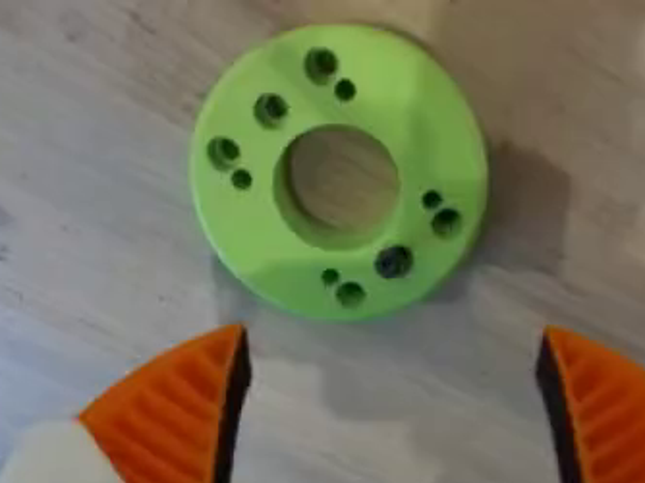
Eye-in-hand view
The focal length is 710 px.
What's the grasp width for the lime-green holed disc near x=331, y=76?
3.4 inches

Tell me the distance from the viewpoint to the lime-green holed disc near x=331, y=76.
7.9 inches

